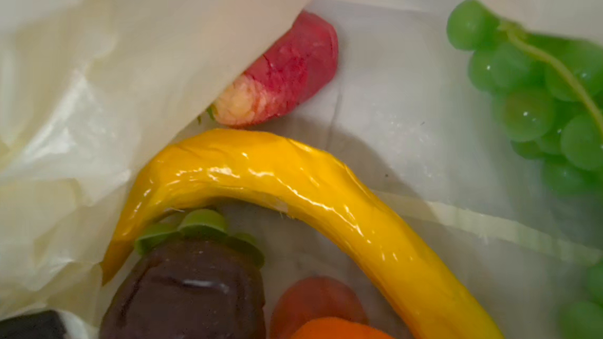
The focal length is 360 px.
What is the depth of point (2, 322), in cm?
9.9
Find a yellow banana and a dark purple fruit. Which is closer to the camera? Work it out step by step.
Yellow banana: at (335, 210), depth ≈ 13.1 cm
Dark purple fruit: at (181, 320), depth ≈ 10.7 cm
Depths: 10.7 < 13.1
Closer to the camera: dark purple fruit
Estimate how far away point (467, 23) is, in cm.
14.1
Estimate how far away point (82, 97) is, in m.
0.08
